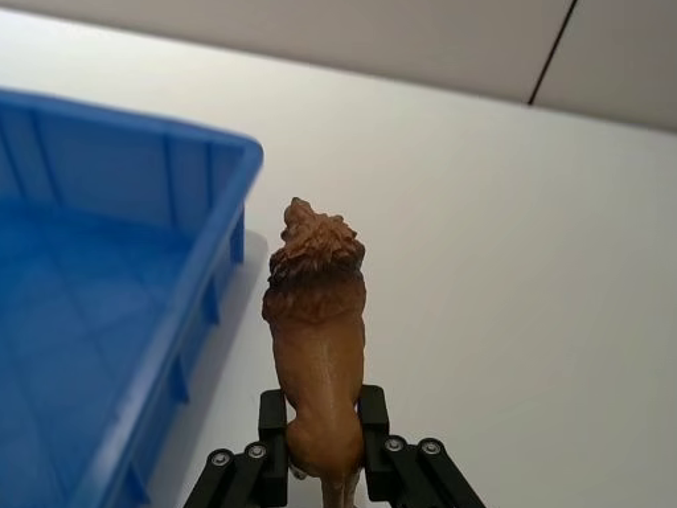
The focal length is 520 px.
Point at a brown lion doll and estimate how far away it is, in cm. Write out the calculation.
Pixel: (316, 318)
Endpoints: (274, 354), (364, 354)
Size in pixels = 364 - 274 = 90 px
Real size: about 2.8 cm
Distance = focal length * real size / size in pixels = 520 * 2.8 / 90 = 16.2 cm
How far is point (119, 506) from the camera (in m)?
0.185
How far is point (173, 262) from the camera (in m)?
0.299
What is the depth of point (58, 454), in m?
0.221
